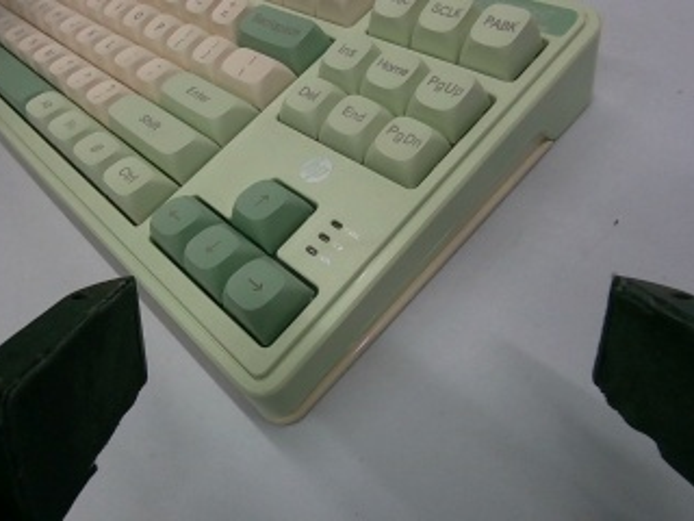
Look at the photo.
Input: Estimate depth: the spot at (456, 194). Don't use digits.
Output: five inches
Input: quick q: the spot at (521, 463) under 2 inches from the cam?
Output: no
Input: Which one's nearer, the spot at (397, 46) or the spot at (486, 289)?
Output: the spot at (486, 289)
Input: Quick one: the spot at (356, 48) nearer the lens than the spot at (237, 339)?
Output: no
Input: What's the camera depth reading for the spot at (506, 250)? Don't use digits.
Output: six inches
